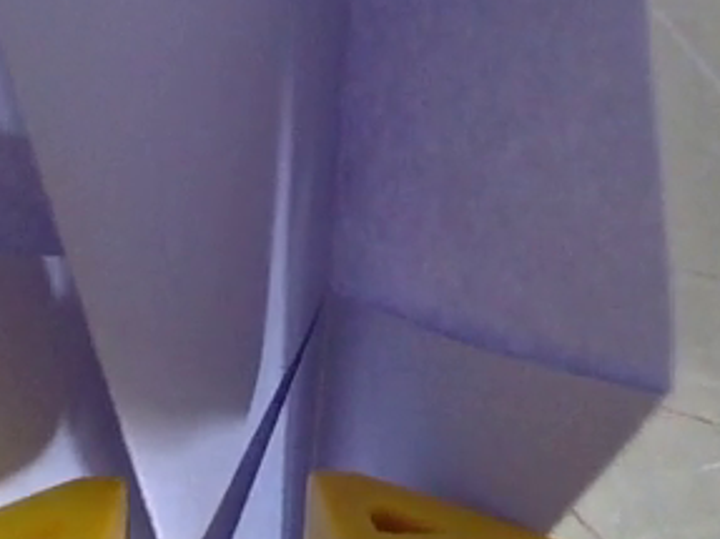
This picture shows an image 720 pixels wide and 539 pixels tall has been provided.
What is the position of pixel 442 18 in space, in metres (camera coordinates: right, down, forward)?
(0.008, -0.023, 0.091)

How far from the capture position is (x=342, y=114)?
10.3cm

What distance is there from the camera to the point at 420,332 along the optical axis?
98 mm

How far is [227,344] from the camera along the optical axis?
0.10 metres

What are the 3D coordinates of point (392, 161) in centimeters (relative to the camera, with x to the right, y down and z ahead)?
(0.3, -1.1, 9.9)

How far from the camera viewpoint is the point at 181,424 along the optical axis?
0.10m

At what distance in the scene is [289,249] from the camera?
10.4cm

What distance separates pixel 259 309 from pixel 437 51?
0.107 ft

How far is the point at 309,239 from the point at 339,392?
0.057 feet

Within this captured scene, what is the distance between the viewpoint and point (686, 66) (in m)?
0.10

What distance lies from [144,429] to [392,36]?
0.05 metres

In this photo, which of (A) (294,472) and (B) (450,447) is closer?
(B) (450,447)

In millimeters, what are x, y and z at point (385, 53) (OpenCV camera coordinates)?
(2, -21, 96)

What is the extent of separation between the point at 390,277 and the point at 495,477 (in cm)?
2.1

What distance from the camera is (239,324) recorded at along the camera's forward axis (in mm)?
103

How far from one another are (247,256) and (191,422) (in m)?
0.02

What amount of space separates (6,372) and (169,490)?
22 millimetres

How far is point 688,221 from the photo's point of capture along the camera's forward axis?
4.12 inches

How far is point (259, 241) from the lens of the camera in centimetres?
10.1
